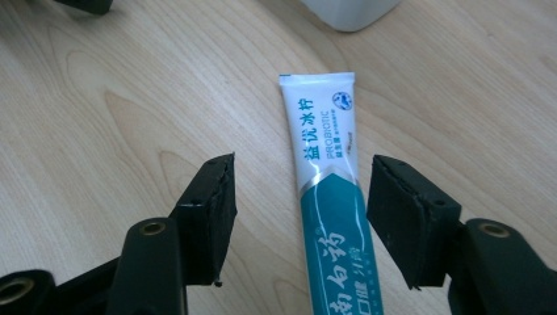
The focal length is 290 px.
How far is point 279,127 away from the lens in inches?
6.88

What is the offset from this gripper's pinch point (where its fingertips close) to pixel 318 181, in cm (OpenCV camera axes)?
(1.2, 0.6, 3.5)

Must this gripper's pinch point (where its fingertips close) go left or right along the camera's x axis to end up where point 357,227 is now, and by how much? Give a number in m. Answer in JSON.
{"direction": "right", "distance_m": 0.030}

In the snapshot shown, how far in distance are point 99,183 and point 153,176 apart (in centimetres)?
3.1

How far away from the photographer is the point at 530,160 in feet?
0.556

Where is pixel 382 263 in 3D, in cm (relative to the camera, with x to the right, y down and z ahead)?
(5.6, 5.7, 15.3)

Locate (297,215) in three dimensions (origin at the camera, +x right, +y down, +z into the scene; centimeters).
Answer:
(1.1, 3.3, 15.9)

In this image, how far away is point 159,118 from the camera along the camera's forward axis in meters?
0.176

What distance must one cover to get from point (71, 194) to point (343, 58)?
0.186m

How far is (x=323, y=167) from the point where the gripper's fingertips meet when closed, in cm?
4.1

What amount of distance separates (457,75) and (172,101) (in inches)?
7.27

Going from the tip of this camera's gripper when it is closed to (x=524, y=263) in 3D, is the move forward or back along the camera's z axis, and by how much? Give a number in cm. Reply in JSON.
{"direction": "back", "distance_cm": 5.7}

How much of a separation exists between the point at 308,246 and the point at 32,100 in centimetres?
19.2

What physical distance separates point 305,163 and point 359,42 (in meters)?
0.099

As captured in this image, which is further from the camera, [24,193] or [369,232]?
[24,193]

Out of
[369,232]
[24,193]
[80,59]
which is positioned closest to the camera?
[369,232]

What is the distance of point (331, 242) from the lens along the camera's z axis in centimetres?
13.5

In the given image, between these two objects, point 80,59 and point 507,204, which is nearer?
point 507,204

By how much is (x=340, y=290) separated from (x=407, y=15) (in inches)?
7.30

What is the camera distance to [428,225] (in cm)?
6.7

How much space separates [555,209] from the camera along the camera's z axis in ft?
0.531

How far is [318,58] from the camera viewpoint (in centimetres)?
18.9

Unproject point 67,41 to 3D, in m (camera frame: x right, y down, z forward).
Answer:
(-0.142, -0.079, 0.192)

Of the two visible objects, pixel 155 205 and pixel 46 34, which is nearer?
pixel 155 205

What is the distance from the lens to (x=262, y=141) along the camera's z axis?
0.172 metres

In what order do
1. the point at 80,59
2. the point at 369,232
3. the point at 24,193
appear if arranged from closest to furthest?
the point at 369,232, the point at 24,193, the point at 80,59

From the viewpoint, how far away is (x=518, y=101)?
0.180m
